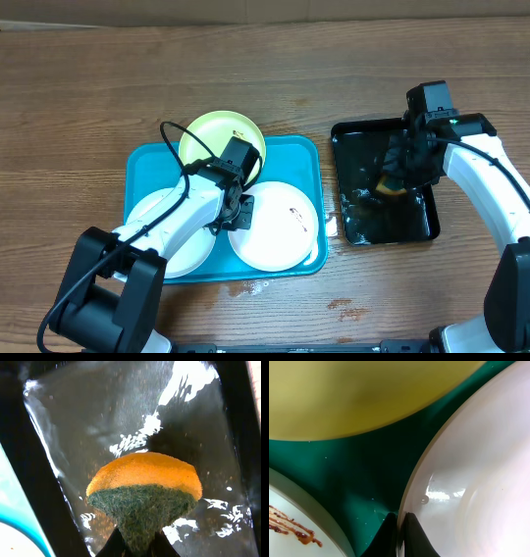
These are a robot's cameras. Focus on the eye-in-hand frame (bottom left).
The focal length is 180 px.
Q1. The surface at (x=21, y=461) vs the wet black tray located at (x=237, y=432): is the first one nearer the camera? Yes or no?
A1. No

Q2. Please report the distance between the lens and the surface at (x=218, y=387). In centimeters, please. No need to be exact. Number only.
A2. 14

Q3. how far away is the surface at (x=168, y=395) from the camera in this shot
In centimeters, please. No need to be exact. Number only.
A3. 15

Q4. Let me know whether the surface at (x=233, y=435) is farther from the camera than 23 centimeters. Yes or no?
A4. No

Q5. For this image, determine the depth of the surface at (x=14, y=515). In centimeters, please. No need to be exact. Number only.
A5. 22

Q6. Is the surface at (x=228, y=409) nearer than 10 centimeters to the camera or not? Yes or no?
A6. No

